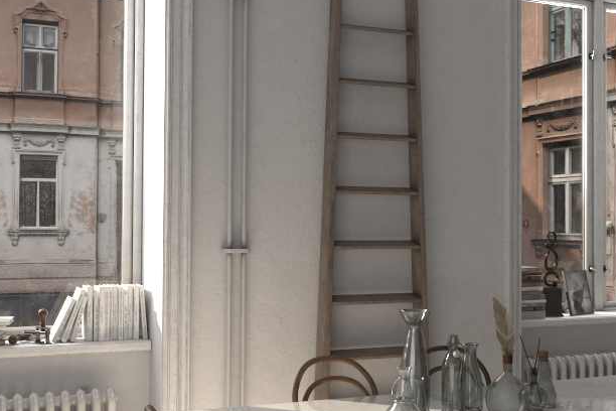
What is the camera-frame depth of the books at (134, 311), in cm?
416.0
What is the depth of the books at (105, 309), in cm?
410.3
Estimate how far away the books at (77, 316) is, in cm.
405.5
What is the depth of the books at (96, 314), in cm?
408.5
